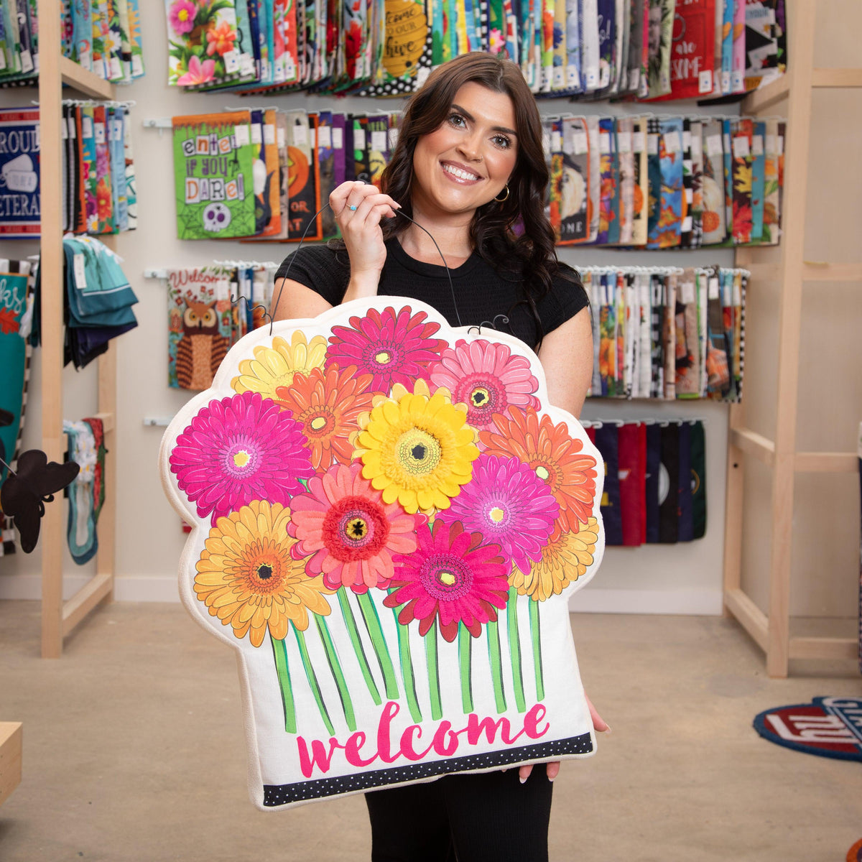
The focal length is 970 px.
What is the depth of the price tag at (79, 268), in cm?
311.7
